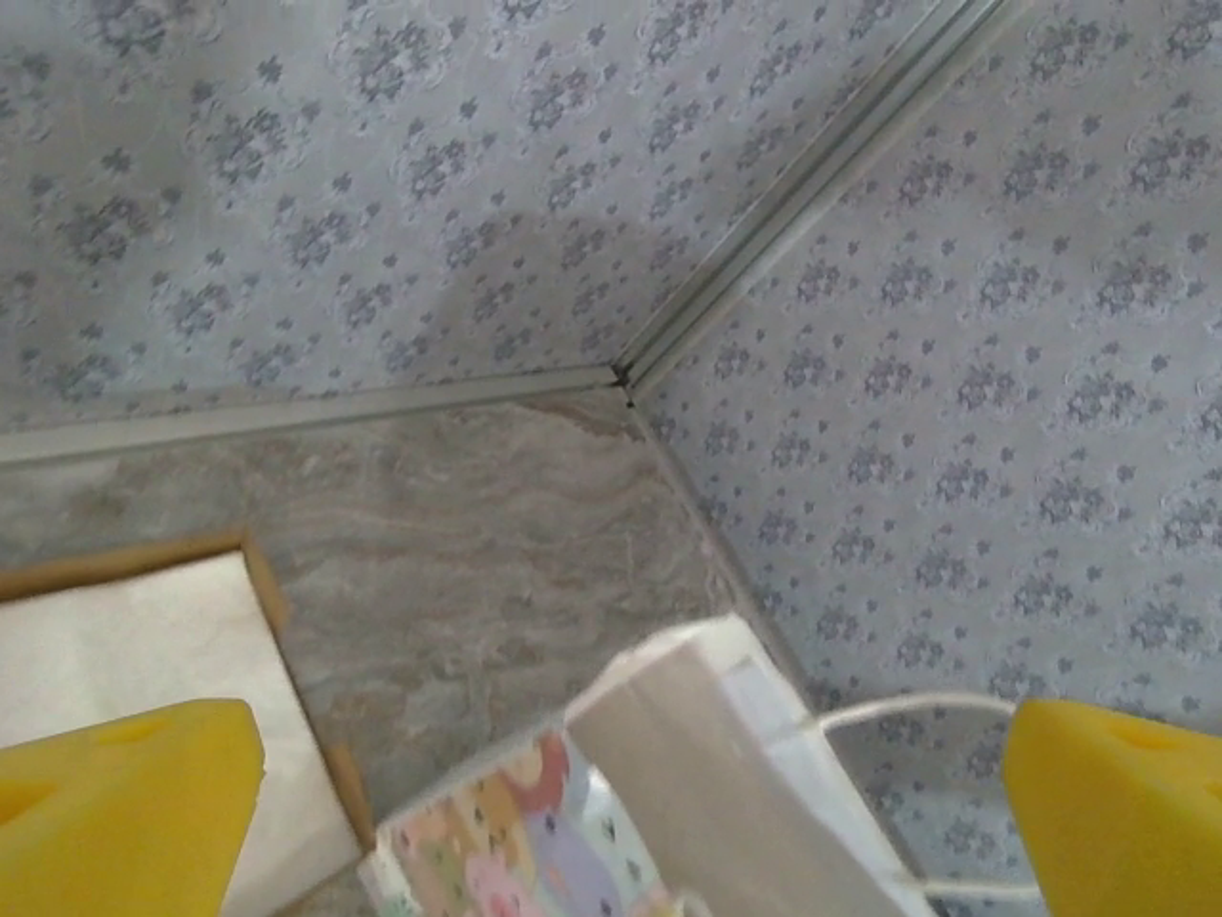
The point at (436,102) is 0.278 meters above the work surface.
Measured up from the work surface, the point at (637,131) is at 0.288 meters.
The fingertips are 0.421 meters off the work surface.
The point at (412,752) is 0.000 meters above the work surface.
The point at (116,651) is 0.032 meters above the work surface.
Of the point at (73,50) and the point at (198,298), the point at (73,50) is higher.
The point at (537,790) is 0.230 meters above the work surface.
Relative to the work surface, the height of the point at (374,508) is 0.000 meters.
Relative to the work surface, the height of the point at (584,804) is 0.253 meters.
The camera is 0.499 meters above the work surface.
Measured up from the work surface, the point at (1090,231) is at 0.423 meters.
